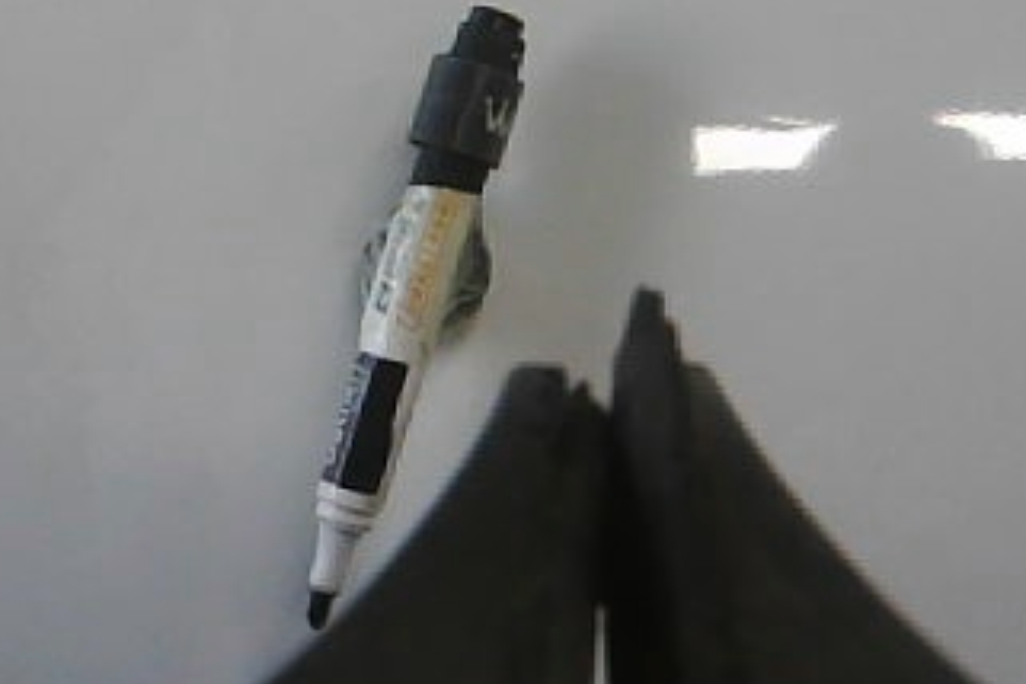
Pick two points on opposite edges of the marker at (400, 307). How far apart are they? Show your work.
Physical size ≈ 13.6 cm
Opposite edges: (310, 579), (499, 12)
Size in pixels = sqrt((499 - 310)^2 + (579 - 12)^2) = 598 px
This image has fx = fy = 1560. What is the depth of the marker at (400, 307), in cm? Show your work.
Distance from the camera = focal length * physical size / size in pixels = 1560 * 13.6 / 598 = 35.5 cm
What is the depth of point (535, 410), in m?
0.12
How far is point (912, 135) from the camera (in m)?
0.37
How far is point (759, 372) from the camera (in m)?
0.36
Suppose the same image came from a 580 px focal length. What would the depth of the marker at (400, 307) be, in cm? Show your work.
Distance from the camera = focal length * physical size / size in pixels = 580 * 13.6 / 598 = 13.2 cm
